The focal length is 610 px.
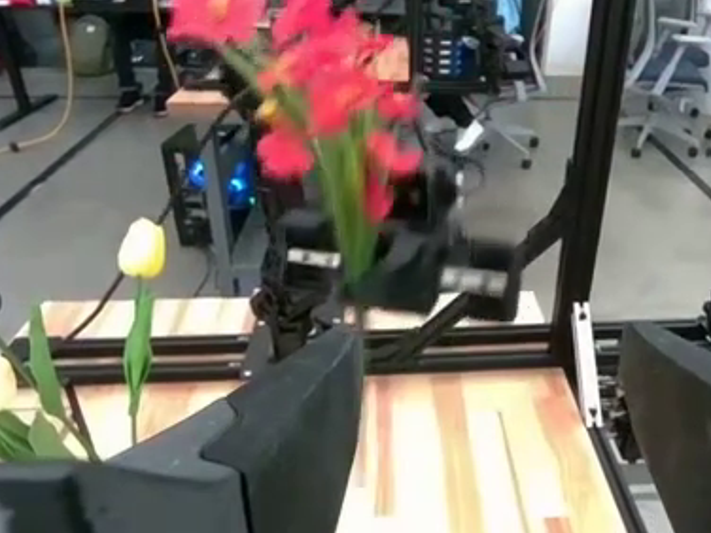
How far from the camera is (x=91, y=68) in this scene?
428.5 centimetres

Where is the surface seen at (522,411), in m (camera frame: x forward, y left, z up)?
(0.748, -0.209, -0.180)

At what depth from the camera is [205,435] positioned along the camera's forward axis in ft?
0.23

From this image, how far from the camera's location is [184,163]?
2.66 metres

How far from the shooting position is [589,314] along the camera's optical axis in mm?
756

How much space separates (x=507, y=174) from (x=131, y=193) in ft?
6.53

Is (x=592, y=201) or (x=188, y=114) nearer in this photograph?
(x=592, y=201)

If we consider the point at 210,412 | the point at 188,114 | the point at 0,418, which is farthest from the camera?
the point at 188,114

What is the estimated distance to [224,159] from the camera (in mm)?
2327

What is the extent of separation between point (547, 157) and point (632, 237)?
985mm

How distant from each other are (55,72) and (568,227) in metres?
4.73

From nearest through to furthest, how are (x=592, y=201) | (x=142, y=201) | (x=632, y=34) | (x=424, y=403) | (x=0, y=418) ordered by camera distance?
(x=0, y=418), (x=632, y=34), (x=592, y=201), (x=424, y=403), (x=142, y=201)

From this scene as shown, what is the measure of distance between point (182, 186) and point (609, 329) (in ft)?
6.96

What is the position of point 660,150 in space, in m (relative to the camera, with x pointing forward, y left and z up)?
(3.702, -1.973, 0.753)

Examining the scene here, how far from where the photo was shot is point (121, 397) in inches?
32.12

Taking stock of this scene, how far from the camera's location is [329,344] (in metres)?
0.10

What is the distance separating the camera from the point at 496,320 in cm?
43.8

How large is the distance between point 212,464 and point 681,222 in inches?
128.56

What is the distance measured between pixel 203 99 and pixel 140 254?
1.55 meters

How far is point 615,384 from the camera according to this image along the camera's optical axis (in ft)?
2.73

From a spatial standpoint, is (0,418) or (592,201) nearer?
(0,418)

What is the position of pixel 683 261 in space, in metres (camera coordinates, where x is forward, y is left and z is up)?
(2.565, -1.467, 0.019)

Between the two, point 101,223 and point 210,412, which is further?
point 101,223
